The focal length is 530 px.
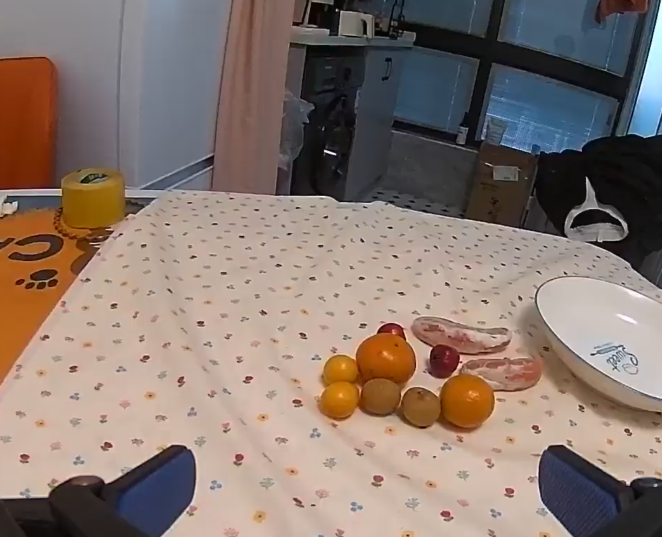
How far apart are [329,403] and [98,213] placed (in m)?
0.381

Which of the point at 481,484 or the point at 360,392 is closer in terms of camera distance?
the point at 481,484

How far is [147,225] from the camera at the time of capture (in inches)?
21.35

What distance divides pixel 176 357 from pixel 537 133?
286.4 centimetres

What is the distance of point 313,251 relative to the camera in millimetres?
568

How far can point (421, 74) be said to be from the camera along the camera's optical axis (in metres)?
2.902

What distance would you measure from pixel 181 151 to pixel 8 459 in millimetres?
1047

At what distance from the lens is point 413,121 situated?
3011 millimetres

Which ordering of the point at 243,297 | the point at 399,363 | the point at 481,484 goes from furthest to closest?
the point at 243,297 → the point at 399,363 → the point at 481,484

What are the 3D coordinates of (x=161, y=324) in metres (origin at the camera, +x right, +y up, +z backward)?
(-0.133, -0.042, -0.396)

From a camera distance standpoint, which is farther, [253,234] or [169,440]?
[253,234]

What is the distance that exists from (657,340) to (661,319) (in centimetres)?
2.7

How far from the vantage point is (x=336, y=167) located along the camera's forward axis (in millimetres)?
2231

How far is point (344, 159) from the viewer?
2.286 metres

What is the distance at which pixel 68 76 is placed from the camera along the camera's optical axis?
1.011 metres

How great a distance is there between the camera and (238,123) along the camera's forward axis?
136.3 cm

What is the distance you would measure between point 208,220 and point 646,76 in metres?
2.492

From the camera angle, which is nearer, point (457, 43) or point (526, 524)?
point (526, 524)

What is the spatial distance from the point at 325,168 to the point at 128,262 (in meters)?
1.690

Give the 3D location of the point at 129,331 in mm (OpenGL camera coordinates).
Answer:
(-162, -47, -396)

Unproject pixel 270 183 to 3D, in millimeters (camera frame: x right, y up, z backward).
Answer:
(-178, 253, -1534)

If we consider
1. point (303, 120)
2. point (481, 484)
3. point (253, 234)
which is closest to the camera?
point (481, 484)

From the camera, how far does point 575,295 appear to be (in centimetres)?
50.1
